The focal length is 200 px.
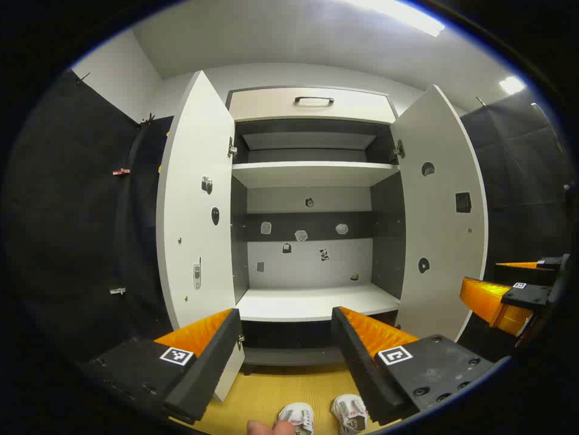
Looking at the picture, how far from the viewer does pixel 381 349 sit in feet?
0.245

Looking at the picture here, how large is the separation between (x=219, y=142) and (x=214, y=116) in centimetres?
7.1

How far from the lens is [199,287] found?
0.283 metres

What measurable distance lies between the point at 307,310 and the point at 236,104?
28.11 inches

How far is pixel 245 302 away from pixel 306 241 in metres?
0.335

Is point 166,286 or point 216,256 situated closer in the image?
point 166,286

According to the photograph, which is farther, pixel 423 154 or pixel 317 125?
pixel 317 125

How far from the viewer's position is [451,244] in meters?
0.276

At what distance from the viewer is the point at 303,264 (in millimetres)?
715

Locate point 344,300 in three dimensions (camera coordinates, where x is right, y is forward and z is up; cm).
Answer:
(17.1, 53.2, -29.2)

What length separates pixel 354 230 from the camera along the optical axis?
71.9 cm

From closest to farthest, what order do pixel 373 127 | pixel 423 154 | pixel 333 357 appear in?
pixel 423 154 → pixel 333 357 → pixel 373 127

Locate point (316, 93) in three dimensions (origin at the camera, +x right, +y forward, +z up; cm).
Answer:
(8.5, 47.0, 42.9)

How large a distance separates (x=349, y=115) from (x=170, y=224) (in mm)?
534

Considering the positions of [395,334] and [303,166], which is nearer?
[395,334]

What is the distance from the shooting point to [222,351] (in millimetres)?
92

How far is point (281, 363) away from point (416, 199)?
62.8cm

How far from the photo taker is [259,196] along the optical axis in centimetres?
73.0

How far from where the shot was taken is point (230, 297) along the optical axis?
1.380 feet

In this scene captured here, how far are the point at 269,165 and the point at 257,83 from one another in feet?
3.649

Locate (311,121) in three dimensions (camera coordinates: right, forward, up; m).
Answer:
(0.065, 0.500, 0.318)

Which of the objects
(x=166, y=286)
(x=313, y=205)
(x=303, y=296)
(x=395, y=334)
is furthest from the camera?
(x=313, y=205)

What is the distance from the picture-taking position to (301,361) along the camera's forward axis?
1.357 feet
